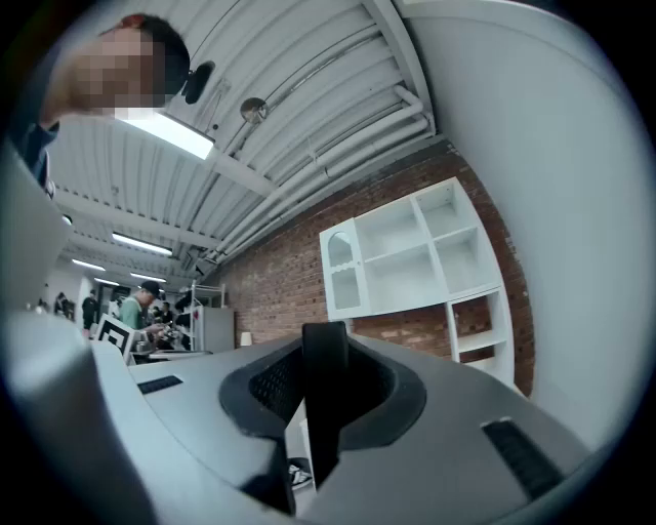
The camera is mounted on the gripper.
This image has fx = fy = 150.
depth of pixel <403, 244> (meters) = 1.05
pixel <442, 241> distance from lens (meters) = 0.75
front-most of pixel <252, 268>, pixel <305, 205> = pixel <305, 205>
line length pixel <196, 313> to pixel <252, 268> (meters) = 1.32
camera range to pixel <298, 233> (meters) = 1.86
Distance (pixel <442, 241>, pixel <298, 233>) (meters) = 1.51
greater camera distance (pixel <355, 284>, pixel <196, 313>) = pixel <196, 313>
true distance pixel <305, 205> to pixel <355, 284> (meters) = 1.31
